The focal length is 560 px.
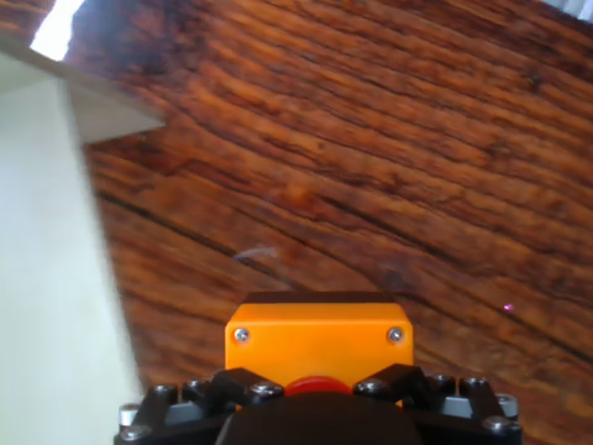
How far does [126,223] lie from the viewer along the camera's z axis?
0.563 meters

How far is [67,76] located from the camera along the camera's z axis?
1.057 feet

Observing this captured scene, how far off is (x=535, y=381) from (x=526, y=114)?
0.280m

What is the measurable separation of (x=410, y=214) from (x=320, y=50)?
188mm

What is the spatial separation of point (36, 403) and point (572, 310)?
505mm

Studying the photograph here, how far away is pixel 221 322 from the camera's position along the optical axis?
57.2 cm

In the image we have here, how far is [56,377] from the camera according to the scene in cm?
31.5

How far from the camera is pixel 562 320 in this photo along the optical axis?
57.7cm

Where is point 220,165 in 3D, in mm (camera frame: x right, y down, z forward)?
(-75, -57, 560)

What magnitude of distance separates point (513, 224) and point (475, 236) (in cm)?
4.2

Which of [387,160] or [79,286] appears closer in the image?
[79,286]

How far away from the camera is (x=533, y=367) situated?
1.903 ft

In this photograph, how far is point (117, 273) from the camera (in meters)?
0.567

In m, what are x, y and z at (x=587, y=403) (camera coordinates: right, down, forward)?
(0.311, 0.193, 0.583)

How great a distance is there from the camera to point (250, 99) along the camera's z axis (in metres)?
0.554

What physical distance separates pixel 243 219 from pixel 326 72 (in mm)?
168

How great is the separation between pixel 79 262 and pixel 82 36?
0.322m

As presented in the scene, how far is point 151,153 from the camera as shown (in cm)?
55.8

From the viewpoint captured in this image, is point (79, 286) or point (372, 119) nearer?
point (79, 286)

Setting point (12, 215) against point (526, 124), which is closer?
point (12, 215)

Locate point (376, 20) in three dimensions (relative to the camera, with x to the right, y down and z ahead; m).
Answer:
(0.079, -0.200, 0.549)
